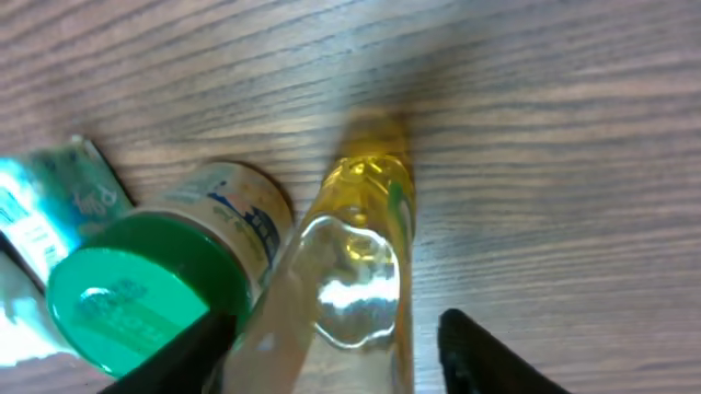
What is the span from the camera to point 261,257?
148 mm

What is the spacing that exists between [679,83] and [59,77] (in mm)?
279

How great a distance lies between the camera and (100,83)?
0.17 metres

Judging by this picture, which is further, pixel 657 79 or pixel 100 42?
pixel 100 42

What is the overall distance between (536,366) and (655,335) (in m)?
0.06

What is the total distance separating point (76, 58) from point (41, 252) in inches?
3.69

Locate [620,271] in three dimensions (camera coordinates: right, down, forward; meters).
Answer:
(0.137, 0.038, 0.176)

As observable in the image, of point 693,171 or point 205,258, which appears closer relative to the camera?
point 205,258

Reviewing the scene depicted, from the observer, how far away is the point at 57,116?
0.613 ft

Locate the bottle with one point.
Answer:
(353, 257)

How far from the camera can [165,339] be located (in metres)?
0.12

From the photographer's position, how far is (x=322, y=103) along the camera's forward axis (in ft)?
0.54

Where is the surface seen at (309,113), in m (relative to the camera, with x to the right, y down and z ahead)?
(-0.018, -0.038, 0.166)

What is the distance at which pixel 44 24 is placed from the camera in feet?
0.55

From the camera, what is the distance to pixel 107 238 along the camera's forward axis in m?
0.12

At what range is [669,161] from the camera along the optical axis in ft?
0.50

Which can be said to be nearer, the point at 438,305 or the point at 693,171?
the point at 693,171

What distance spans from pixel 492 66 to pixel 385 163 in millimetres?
60
